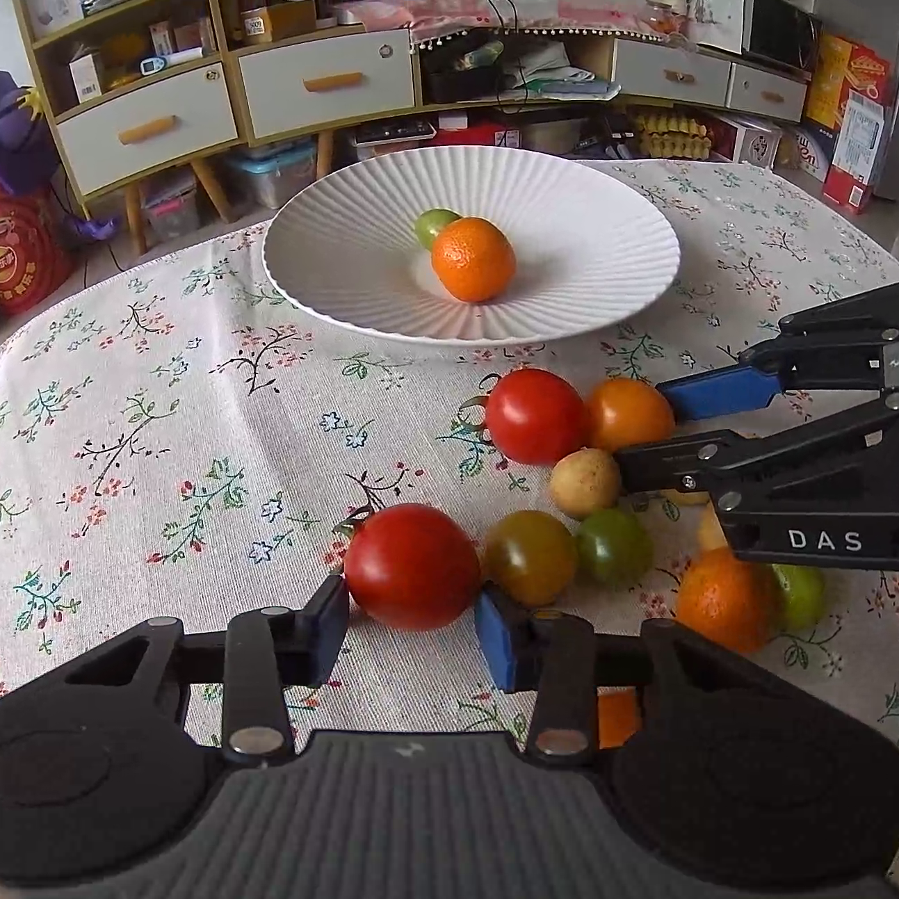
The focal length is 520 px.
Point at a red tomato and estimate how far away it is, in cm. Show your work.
Pixel: (412, 567)
Endpoints: (365, 522), (459, 615)
Size in pixels = √((459 - 365)² + (615 - 522)²) = 132 px
Actual size ≈ 3.8 cm
Depth = focal length · actual size / size in pixels = 520 · 3.8 / 132 = 15.0 cm
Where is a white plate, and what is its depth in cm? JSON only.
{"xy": [598, 254], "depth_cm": 23.7}
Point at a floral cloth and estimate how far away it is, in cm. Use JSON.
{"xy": [176, 445], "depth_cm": 21.1}
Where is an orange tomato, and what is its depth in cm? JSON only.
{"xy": [628, 414], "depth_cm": 17.2}
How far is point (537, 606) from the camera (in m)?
0.155
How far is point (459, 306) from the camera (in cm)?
23.2
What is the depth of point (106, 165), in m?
0.773
